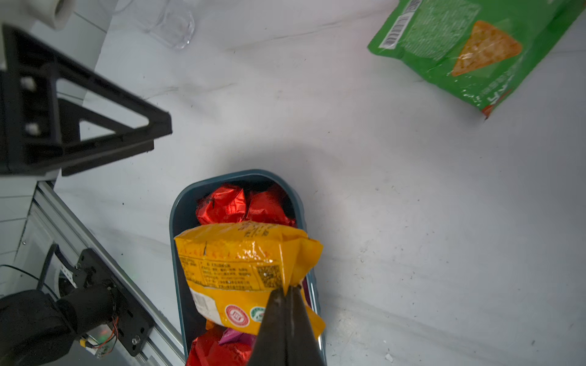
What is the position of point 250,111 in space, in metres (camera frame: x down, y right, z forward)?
(-0.093, -0.051, 0.285)

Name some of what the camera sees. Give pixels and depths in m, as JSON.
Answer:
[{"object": "marble table", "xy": [412, 221], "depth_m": 0.218}, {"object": "yellow tea bag", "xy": [241, 263], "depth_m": 0.097}, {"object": "storage box", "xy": [185, 209], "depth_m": 0.253}]

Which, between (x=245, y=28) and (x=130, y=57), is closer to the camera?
(x=245, y=28)

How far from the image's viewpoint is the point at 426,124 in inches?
8.52

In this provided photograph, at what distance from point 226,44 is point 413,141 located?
0.281 m

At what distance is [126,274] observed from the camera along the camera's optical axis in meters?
0.365

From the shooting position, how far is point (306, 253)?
0.096 meters

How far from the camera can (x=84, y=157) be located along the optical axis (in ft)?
0.409

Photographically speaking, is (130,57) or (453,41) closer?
(453,41)

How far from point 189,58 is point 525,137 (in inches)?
16.67

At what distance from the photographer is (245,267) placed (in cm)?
9.6

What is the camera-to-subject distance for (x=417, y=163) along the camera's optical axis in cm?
21.8

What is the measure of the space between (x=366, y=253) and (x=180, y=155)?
0.976ft

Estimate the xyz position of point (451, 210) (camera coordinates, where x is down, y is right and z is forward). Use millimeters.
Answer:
(26, 165, 207)

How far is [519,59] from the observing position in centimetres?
17.5

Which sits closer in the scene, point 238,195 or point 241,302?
point 241,302

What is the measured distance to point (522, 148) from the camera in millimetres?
191

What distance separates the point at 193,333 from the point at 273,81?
311 mm
